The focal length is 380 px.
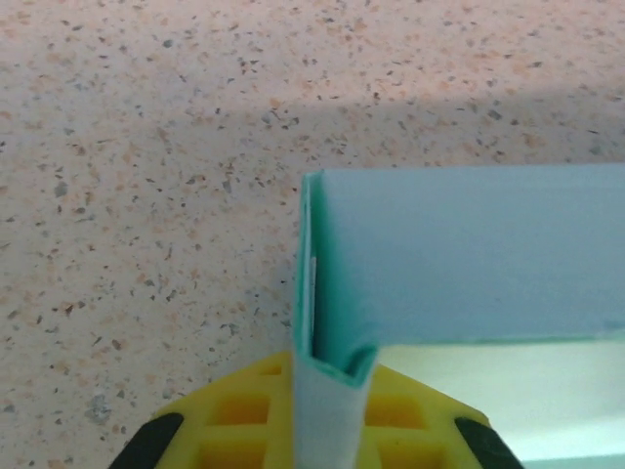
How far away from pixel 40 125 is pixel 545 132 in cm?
17.9

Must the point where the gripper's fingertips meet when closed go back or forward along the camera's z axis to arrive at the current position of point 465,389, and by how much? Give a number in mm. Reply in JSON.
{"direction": "forward", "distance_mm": 24}

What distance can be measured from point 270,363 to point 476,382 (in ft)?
0.235

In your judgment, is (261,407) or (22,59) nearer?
(261,407)

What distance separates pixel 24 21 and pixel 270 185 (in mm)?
105

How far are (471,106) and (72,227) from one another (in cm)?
14.5

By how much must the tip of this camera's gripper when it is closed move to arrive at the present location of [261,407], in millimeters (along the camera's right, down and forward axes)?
(-11, -2, -24)

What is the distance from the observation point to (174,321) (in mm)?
121

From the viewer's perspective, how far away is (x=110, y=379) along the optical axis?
117mm

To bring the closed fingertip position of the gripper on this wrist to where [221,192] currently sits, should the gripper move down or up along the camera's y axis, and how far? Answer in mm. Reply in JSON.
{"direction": "up", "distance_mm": 48}

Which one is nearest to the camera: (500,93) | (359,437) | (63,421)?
(359,437)

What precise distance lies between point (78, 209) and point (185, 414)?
0.302ft

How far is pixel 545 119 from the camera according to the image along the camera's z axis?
14.1 cm

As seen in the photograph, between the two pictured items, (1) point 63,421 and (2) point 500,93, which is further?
(2) point 500,93

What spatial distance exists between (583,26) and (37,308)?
0.222m

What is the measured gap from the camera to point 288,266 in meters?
0.126

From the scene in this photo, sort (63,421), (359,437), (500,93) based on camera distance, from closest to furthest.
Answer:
(359,437), (63,421), (500,93)

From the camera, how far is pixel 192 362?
119 mm

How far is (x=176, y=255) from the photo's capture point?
4.88 inches

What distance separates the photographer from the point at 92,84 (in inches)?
5.15

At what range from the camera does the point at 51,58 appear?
0.431ft

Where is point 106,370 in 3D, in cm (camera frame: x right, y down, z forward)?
(-6.4, 4.2, 11.7)

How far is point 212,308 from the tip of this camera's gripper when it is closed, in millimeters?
46

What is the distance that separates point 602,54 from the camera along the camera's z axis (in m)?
0.147

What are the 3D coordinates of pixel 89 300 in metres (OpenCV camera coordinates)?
(-0.071, 0.021, 0.120)

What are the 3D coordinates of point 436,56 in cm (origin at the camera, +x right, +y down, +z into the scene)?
(4.6, -6.7, 14.2)

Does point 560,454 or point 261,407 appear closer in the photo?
point 261,407
